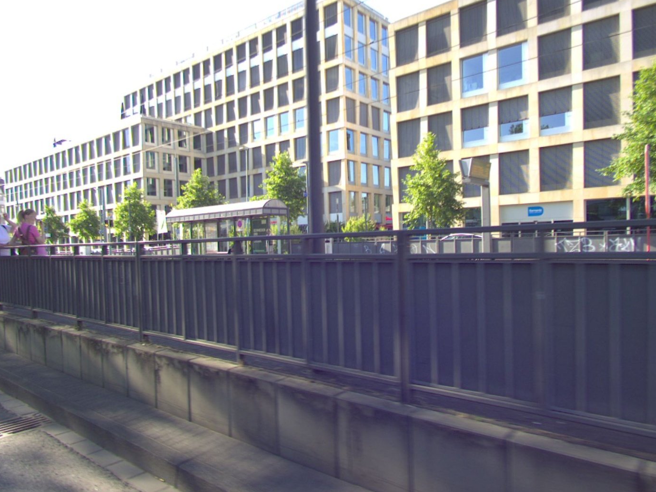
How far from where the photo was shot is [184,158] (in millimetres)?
71363

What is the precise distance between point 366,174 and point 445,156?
24605 millimetres

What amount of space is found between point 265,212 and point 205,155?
183ft

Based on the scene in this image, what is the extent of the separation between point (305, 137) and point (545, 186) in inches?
1338

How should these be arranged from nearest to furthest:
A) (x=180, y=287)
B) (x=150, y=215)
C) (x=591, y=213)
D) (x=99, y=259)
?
(x=591, y=213), (x=180, y=287), (x=99, y=259), (x=150, y=215)

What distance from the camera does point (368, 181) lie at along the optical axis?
6163 cm

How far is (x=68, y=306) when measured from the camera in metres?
5.37

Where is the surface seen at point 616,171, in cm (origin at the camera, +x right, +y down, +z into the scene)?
(1519, -381, 2584)

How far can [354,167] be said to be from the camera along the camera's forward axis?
195 ft

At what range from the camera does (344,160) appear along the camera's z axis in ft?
188

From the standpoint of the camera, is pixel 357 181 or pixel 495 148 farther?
pixel 357 181

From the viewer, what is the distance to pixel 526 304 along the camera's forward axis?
7.30 feet

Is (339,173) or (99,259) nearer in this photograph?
(99,259)

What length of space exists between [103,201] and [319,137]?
215 ft

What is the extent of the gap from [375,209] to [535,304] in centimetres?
6169

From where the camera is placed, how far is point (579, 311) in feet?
6.86

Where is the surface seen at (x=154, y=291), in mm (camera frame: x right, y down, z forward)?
(-1571, 400, 4221)

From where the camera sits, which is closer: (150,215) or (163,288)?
(163,288)

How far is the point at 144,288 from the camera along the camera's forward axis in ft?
14.2

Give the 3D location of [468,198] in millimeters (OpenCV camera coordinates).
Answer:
(10687, -3547, 36927)

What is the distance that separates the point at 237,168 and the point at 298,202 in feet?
109

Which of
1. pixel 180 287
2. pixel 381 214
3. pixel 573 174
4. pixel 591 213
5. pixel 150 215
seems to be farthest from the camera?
pixel 381 214

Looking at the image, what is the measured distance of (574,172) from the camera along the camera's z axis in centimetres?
3207
